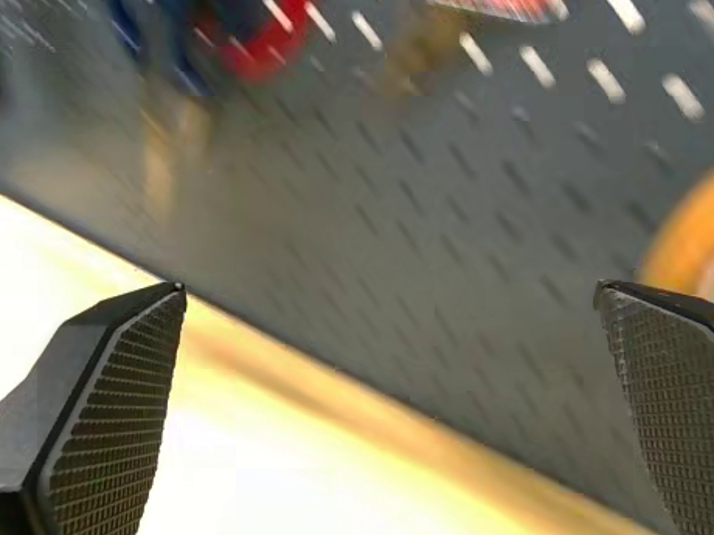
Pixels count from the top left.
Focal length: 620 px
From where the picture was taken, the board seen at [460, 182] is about 23.9 cm away.
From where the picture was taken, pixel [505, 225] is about 24.0 cm away.
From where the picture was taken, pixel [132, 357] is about 8.0 cm away.
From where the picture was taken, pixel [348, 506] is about 31.6 cm away.
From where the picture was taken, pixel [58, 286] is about 43.9 cm away.
